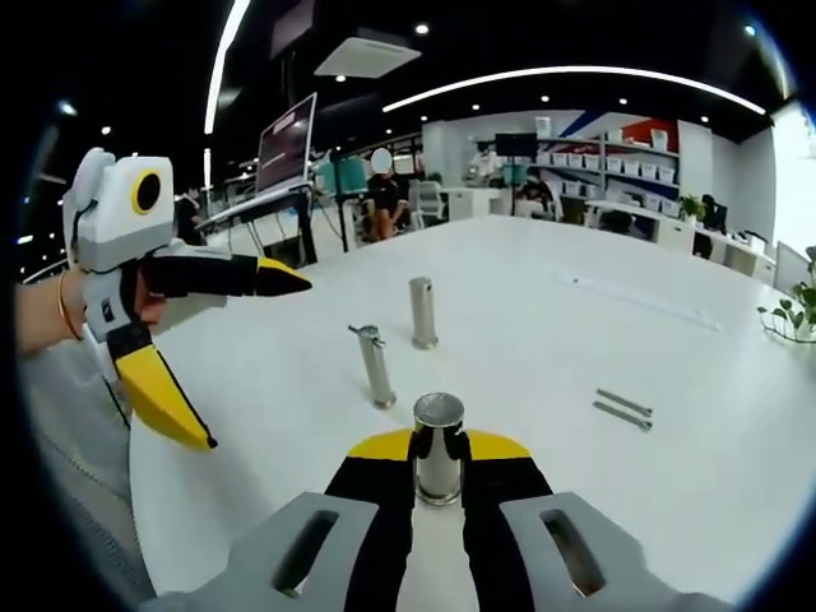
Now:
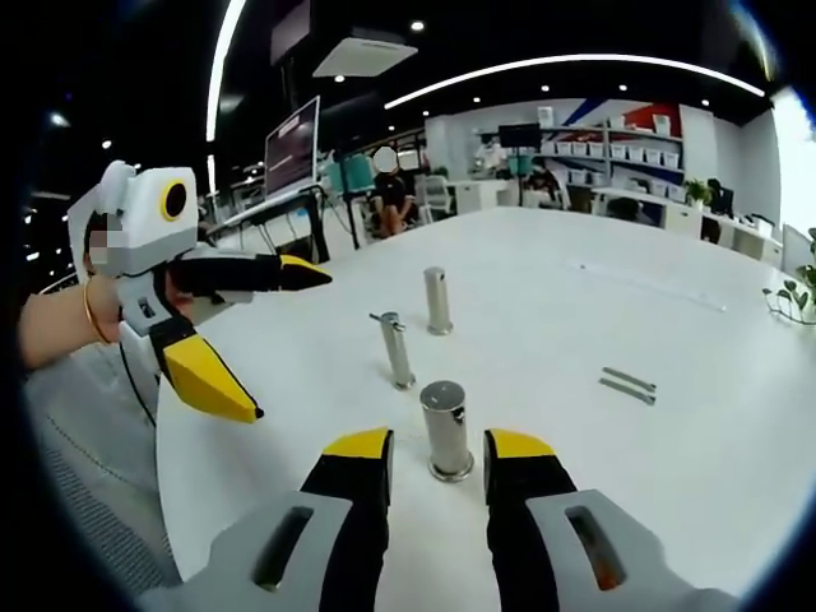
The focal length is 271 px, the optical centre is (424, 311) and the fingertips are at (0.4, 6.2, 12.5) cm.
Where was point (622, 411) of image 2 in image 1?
[616, 435]
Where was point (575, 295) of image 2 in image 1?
[567, 310]
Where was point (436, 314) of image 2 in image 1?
[421, 326]
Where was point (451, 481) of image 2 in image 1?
[440, 504]
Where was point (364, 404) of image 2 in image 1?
[340, 424]
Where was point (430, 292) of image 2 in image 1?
[415, 304]
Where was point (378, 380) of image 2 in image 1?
[356, 397]
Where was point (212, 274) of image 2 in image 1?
[184, 275]
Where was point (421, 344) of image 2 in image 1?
[404, 358]
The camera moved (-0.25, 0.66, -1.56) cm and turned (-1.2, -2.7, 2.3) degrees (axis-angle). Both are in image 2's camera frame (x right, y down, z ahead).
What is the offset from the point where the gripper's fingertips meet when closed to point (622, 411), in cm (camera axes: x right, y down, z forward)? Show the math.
Same point in image 1: (616, 435)
Lens distortion: too large to triangulate
Estimated depth ≈ 14.6 cm
Right of the camera ≈ 14.2 cm
Down from the camera ≈ 7.1 cm
Offset = (right, down, depth) - fingertips = (14.2, 7.1, 14.6) - (0.4, 6.2, 12.5) = (13.8, 0.9, 2.1) cm
Would the fingertips close on that exact spot? no
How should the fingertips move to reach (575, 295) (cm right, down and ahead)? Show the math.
Same point in image 1: (567, 310)
Lens distortion: too large to triangulate
Estimated depth ≈ 30.1 cm
Right of the camera ≈ 18.9 cm
Down from the camera ≈ -2.1 cm
Offset = (right, down, depth) - fingertips = (18.9, -2.1, 30.1) - (0.4, 6.2, 12.5) = (18.5, -8.3, 17.6) cm
Would the fingertips close on that exact spot? no
